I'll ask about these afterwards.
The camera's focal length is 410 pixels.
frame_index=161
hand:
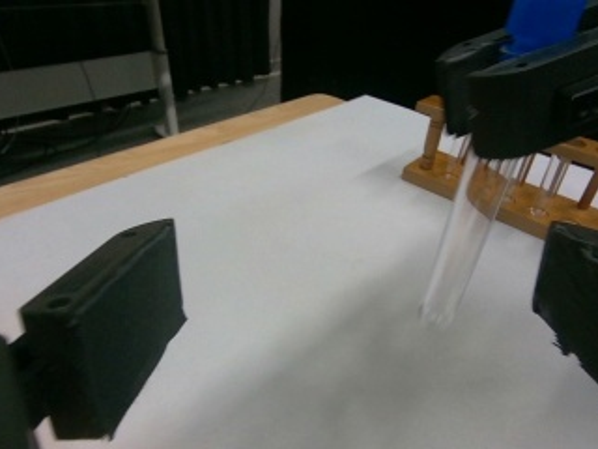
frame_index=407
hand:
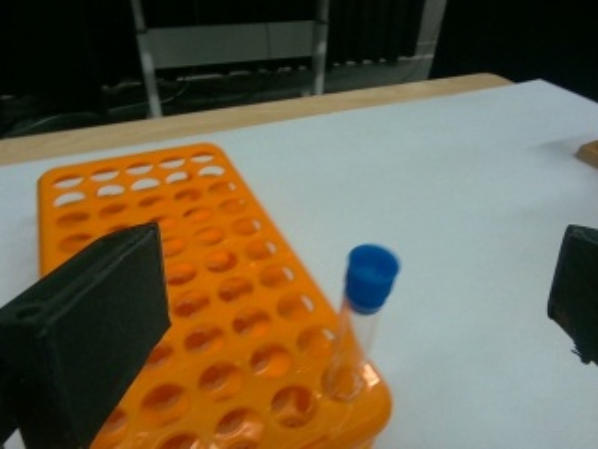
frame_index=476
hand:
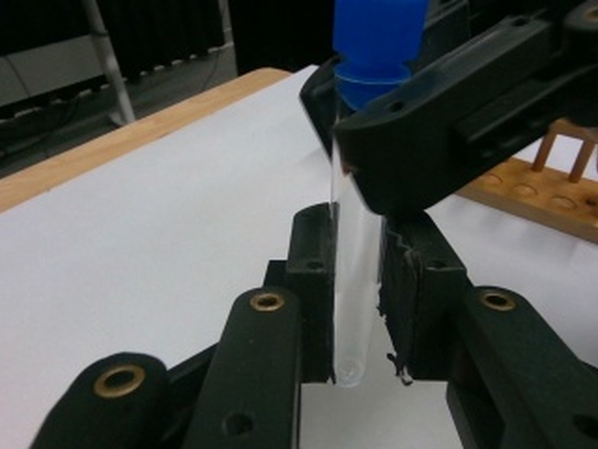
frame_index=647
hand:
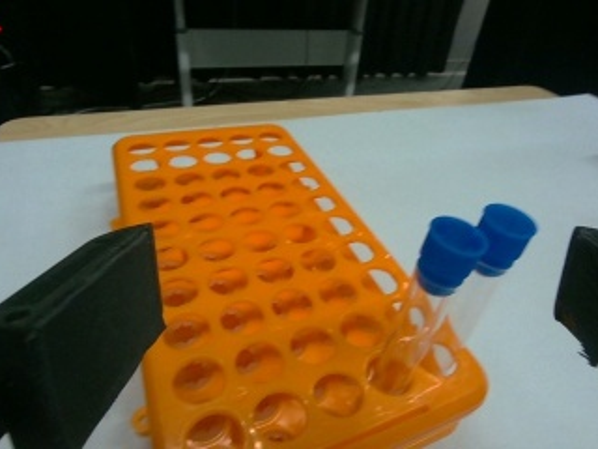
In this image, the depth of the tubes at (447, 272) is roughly 4.4 inches.
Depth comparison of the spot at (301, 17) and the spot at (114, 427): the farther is the spot at (301, 17).
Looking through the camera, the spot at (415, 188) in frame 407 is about 14.8 inches away.
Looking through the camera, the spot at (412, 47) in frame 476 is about 2.4 inches away.
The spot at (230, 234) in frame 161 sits 13.6 inches from the camera.
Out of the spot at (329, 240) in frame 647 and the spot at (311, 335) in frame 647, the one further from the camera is the spot at (329, 240) in frame 647.
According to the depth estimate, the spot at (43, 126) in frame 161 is 76.4 inches from the camera.
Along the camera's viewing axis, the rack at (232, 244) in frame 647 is 8.2 inches out.
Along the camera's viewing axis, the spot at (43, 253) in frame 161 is 12.6 inches out.
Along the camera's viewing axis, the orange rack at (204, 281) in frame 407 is 8.3 inches out.
